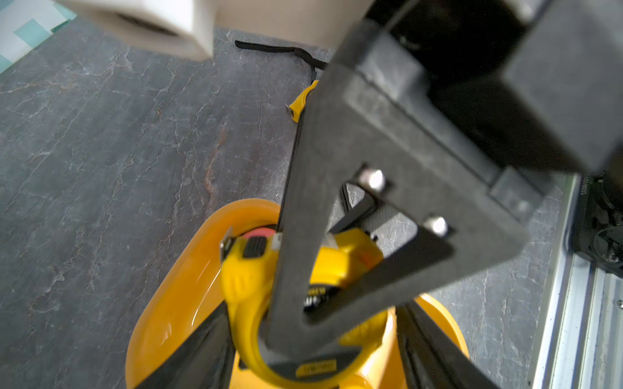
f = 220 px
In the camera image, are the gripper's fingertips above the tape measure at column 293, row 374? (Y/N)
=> Y.
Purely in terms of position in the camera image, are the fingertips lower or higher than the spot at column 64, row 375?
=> Higher.
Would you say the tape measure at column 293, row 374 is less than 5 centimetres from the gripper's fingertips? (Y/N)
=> Y.
